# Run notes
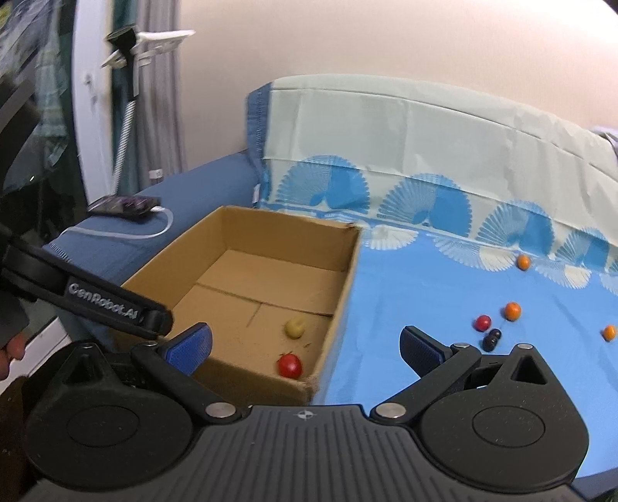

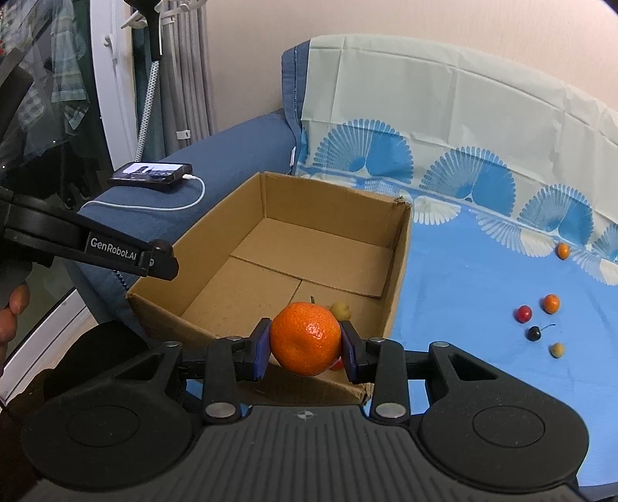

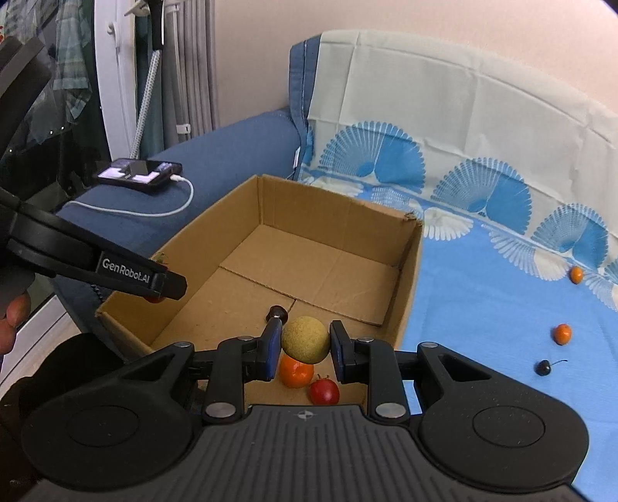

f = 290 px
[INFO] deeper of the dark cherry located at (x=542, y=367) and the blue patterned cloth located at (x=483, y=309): the blue patterned cloth
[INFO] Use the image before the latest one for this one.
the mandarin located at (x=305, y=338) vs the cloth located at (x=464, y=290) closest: the mandarin
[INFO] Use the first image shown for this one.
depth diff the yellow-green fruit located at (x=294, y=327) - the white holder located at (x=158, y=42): -18.2 centimetres
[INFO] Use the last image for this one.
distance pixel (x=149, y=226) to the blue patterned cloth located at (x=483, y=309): 54.0 centimetres
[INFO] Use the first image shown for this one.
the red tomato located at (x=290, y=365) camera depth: 34.4 centimetres
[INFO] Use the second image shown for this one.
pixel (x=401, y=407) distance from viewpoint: 5.8 centimetres
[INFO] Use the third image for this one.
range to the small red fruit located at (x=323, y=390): 27.9 centimetres
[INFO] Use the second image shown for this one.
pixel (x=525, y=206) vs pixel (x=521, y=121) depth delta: 8.5 centimetres
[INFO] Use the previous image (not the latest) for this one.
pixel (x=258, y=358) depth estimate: 9.8 centimetres
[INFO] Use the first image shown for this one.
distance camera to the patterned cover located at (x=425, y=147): 69.0 centimetres
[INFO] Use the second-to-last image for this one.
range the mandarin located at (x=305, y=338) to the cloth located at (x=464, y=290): 45.2 centimetres
